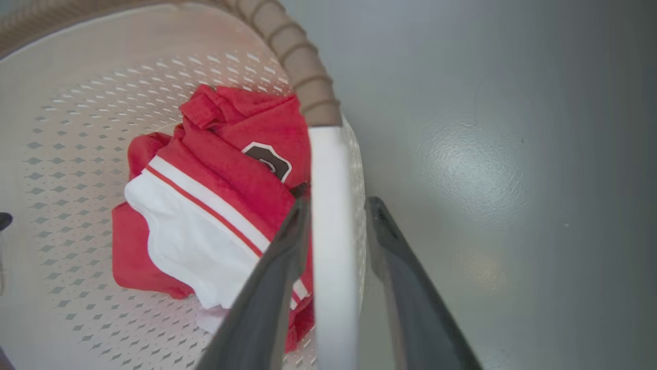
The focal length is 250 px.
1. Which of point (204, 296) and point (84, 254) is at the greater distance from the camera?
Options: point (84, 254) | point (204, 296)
point (84, 254)
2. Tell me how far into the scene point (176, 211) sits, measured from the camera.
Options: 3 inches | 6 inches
6 inches
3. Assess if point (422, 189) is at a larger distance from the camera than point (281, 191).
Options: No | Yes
Yes
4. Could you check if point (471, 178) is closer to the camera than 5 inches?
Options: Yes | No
No
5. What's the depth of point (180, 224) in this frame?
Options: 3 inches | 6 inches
6 inches
